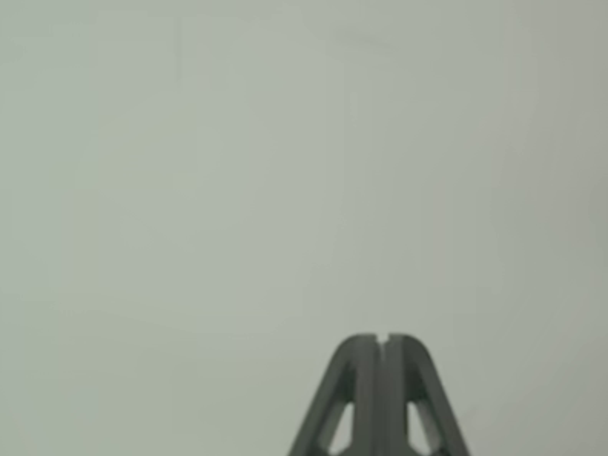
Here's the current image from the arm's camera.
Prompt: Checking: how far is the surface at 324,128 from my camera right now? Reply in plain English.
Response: Somewhere near 557 millimetres.

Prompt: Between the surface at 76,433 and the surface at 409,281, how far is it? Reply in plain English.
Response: About 330 millimetres apart.

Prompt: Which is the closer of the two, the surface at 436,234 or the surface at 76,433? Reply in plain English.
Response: The surface at 436,234 is in front.

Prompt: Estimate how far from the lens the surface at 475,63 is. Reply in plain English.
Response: Maybe 535 millimetres.

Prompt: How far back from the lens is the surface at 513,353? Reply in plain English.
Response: Maybe 626 millimetres.

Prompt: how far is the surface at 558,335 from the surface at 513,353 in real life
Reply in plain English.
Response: Around 41 millimetres.

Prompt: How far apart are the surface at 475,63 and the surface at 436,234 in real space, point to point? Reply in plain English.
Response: About 133 millimetres apart.

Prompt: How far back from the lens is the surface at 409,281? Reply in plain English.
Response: It's 604 millimetres away.

